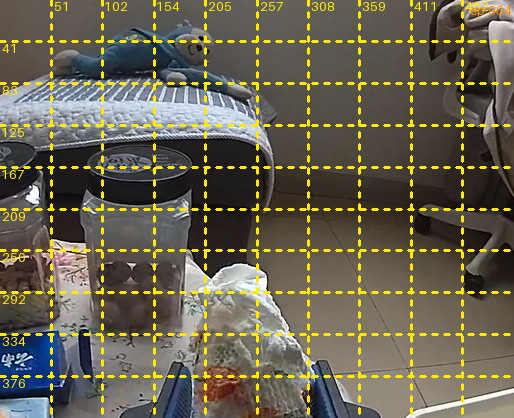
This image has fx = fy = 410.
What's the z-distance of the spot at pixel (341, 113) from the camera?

Approx. 1285 millimeters

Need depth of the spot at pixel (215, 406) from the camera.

Approx. 85 millimeters

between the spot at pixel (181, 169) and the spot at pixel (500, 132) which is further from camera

The spot at pixel (500, 132)

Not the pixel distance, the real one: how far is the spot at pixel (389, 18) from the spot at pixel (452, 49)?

Approx. 230 millimeters

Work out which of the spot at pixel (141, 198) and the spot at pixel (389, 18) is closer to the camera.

The spot at pixel (141, 198)

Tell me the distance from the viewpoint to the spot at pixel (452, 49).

Approx. 1032 millimeters

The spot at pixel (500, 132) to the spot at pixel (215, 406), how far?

Approx. 916 millimeters

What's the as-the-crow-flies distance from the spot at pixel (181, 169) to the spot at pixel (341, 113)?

Approx. 1038 millimeters

